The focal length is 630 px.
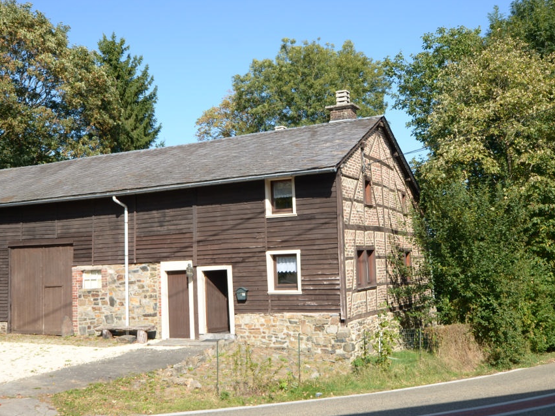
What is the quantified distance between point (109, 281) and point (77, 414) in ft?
34.7

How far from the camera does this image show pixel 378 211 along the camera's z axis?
22165 millimetres

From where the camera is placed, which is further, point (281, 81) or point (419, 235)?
point (281, 81)

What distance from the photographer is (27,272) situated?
75.9 ft

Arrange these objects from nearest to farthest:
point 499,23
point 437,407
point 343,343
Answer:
point 437,407 → point 343,343 → point 499,23

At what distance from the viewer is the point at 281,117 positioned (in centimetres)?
4442

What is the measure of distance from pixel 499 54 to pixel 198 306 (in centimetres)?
1531

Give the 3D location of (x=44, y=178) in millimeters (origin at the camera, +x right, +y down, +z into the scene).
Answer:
(-9622, -1227, 25731)

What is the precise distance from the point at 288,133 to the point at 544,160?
9724 millimetres

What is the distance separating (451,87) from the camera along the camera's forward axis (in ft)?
87.5

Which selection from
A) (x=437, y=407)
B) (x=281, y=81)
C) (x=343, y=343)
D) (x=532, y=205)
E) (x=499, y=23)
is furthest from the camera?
(x=281, y=81)

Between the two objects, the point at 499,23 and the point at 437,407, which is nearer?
the point at 437,407

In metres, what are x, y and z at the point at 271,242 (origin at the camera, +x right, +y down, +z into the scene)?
(-0.18, 1.04, 19.05)

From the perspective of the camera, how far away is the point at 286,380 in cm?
1481

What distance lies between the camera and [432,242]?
2005 cm

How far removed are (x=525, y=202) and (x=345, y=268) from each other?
992cm

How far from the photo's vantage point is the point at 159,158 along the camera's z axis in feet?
79.5

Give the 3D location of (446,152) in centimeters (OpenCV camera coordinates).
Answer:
(685, -224, 2547)

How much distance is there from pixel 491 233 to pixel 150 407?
11.4 meters

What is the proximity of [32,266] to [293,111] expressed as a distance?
2456cm

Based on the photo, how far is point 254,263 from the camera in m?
19.3

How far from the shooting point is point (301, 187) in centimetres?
1878
